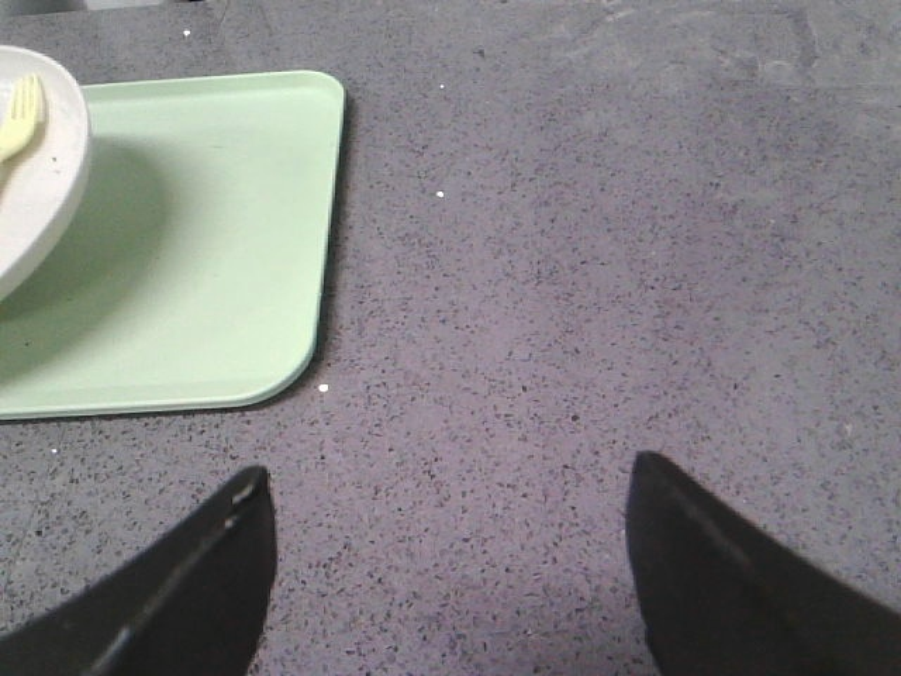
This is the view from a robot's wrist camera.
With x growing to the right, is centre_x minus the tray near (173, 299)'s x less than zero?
no

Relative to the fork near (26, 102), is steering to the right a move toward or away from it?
away from

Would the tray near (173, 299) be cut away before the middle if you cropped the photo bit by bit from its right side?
no

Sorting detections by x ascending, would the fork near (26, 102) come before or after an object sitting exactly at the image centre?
before

